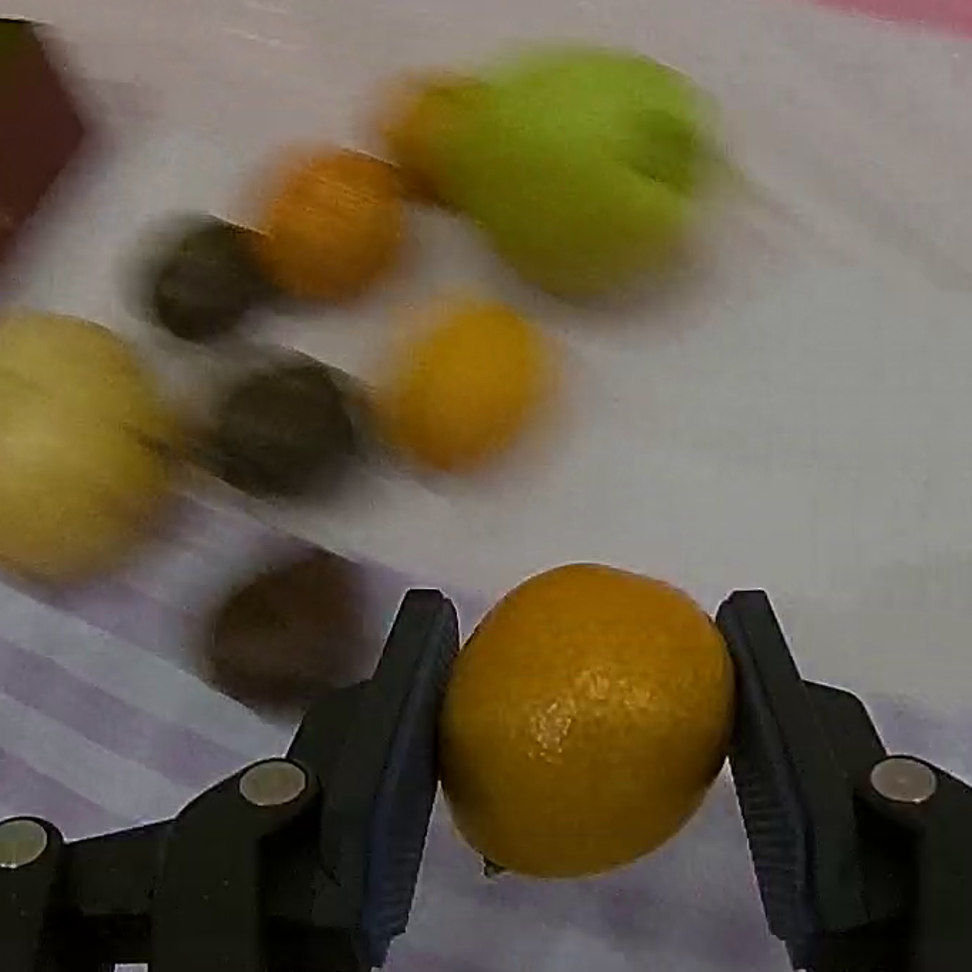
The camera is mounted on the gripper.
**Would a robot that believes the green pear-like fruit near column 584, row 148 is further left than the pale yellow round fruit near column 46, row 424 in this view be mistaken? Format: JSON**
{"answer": "yes"}

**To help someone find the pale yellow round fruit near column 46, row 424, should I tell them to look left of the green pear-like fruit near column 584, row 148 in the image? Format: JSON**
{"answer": "yes"}

